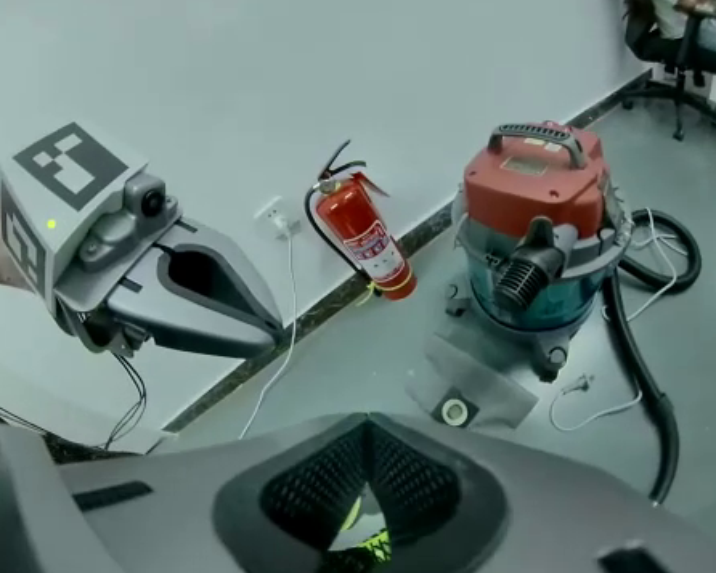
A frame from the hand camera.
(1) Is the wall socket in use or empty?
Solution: In use, with a white plug
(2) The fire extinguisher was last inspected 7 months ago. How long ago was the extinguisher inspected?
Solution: 7 months ago
(3) Could you estimate how far the teal drum at (x=541, y=256) is from the camera?
Solution: 24.7 cm.
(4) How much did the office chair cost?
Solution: I can't tell the chair's price from the photo.
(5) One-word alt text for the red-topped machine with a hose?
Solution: Vacuum
